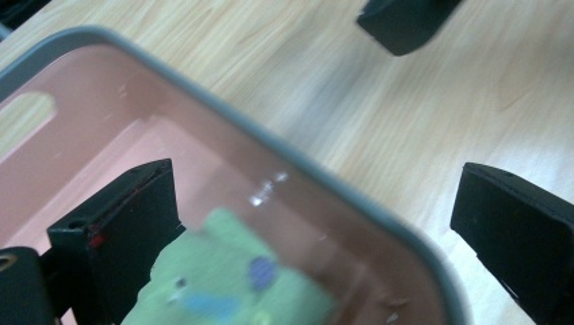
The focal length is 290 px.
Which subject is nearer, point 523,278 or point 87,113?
point 523,278

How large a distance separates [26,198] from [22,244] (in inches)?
1.41

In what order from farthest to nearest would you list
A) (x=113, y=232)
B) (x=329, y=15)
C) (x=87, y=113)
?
1. (x=329, y=15)
2. (x=87, y=113)
3. (x=113, y=232)

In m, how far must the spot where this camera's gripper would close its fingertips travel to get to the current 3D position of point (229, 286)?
0.077

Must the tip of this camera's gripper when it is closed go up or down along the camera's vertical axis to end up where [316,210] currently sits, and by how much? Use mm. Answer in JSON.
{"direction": "down", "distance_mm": 20}

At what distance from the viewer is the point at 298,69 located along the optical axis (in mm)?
259

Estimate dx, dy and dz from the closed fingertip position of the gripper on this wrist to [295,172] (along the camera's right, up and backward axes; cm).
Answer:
(-0.6, 0.3, -1.9)

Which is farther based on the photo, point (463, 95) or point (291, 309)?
point (463, 95)

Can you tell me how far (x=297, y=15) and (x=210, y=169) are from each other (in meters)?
0.175

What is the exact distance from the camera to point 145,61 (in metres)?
0.164

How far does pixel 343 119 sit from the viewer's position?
0.766ft

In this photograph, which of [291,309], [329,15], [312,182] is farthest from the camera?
[329,15]

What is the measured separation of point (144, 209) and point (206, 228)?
4.24 inches

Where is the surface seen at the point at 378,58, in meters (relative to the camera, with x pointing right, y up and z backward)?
(0.079, 0.090, -0.254)

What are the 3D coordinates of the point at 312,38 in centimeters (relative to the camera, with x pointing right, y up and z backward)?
(2.3, 11.5, -27.1)

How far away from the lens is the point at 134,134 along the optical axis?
0.247 meters

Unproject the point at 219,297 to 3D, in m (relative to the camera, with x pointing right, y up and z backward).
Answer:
(-0.034, -0.067, -0.147)

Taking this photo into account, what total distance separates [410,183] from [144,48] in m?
0.280

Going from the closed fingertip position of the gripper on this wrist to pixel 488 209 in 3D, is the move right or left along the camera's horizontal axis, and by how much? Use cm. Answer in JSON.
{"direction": "right", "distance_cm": 4.4}

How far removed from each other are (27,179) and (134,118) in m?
0.085

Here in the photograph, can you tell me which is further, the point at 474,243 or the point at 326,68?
the point at 326,68

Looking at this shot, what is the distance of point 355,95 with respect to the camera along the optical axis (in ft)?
0.792

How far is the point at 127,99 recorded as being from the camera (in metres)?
0.231

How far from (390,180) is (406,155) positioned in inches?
0.95

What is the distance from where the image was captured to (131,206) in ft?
0.209

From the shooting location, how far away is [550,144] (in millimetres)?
206

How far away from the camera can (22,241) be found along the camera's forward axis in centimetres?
22.0
